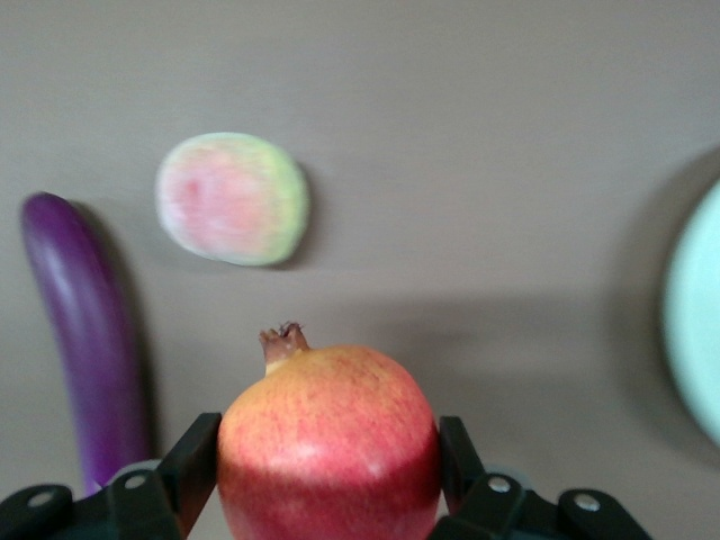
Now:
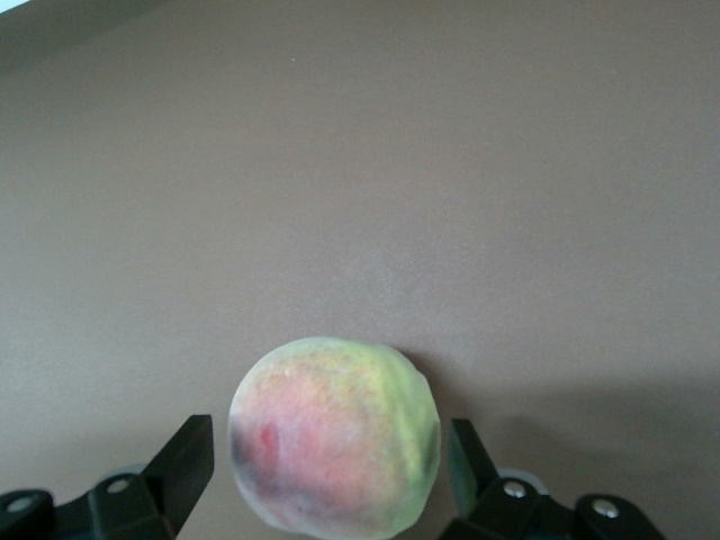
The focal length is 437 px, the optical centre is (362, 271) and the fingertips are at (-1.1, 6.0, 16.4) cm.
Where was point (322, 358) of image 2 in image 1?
[233, 141]
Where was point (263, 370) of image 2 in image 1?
[189, 146]
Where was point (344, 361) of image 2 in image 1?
[249, 145]
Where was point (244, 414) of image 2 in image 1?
[176, 172]
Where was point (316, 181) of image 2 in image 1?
[228, 14]
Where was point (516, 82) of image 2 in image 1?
out of view
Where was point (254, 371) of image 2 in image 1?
[181, 147]
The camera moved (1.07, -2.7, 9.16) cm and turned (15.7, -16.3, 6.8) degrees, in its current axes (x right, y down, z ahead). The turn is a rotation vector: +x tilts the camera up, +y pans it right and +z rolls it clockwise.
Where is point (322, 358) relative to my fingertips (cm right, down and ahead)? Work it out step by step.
Match in image 1: (233, 141)
Lens distortion: small
Without the rotation = (233, 141) rotated by (-15.7, 16.3, -6.8) degrees = (357, 275)
Disparity in y = 275 − 358 = -83 px
Pixels from centre = 275 − 271 = 4 px
Depth = (focal length × move down − pixels from centre × move ahead) ÷ disparity = (437 × (-2.7) − 4 × 9.16) ÷ (-83) = (-1179.9 − 36.64) ÷ (-83) = -1216.54 ÷ (-83) = 14.7 cm
Right of the camera = (x − centre x) × depth ÷ focal length = (322 − 362) × 14.7 ÷ 437 = -1.3 cm
Down from the camera = (y − centre y) × depth ÷ focal length = (358 − 271) × 14.7 ÷ 437 = 2.9 cm
From the fingertips = (right, down, depth) − fingertips = (-1.3, 2.9, 14.7) − (-1.1, 6.0, 16.4) = (-0.2, -3.1, -1.7) cm
Is that point where the fingertips would close? no
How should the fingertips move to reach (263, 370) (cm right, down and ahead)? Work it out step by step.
Match in image 1: (189, 146)
Lens distortion: small
Without the rotation = (189, 146) rotated by (-15.7, 16.3, -6.8) degrees = (320, 286)
Disparity in y = 286 − 370 = -84 px
Pixels from centre = 286 − 271 = 15 px
Depth = (focal length × move down − pixels from centre × move ahead) ÷ disparity = (437 × (-2.7) − 15 × 9.16) ÷ (-84) = (-1179.9 − 137.4) ÷ (-84) = -1317.3 ÷ (-84) = 15.7 cm
Right of the camera = (x − centre x) × depth ÷ focal length = (263 − 362) × 15.7 ÷ 437 = -3.6 cm
Down from the camera = (y − centre y) × depth ÷ focal length = (370 − 271) × 15.7 ÷ 437 = 3.6 cm
From the fingertips = (right, down, depth) − fingertips = (-3.6, 3.6, 15.7) − (-1.1, 6.0, 16.4) = (-2.5, -2.4, -0.7) cm
Is that point where the fingertips would close? no
